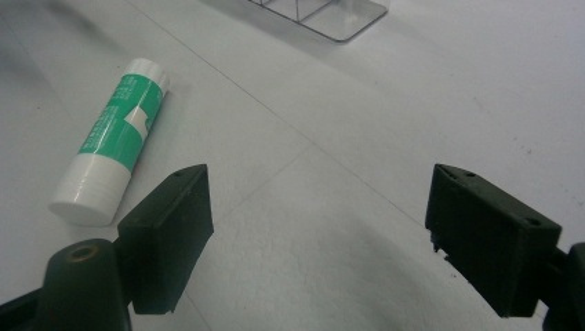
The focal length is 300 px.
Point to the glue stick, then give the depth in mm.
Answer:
(113, 138), 146 mm

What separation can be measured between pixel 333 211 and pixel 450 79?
4.58 inches

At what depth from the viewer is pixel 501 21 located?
212 mm

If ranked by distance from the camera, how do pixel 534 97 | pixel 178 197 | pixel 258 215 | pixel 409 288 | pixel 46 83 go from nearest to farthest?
pixel 178 197 → pixel 409 288 → pixel 258 215 → pixel 534 97 → pixel 46 83

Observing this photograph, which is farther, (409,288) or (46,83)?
(46,83)

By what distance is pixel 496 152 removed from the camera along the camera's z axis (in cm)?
15.1

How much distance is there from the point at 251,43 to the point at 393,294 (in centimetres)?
18.8

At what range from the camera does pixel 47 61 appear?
0.228 metres

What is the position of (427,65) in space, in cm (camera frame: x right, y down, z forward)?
(8.7, -6.4, 19.2)

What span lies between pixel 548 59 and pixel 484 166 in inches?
3.94

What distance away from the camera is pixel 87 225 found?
146mm

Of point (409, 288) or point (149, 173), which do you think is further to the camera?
point (149, 173)

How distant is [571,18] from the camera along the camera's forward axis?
206 millimetres

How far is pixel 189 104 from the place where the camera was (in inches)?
7.46

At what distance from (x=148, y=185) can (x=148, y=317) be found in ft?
0.214

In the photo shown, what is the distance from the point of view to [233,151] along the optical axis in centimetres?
16.5

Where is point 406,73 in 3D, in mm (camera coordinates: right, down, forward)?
(72, -58, 189)

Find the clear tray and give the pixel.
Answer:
(331, 17)

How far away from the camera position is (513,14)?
0.214 meters
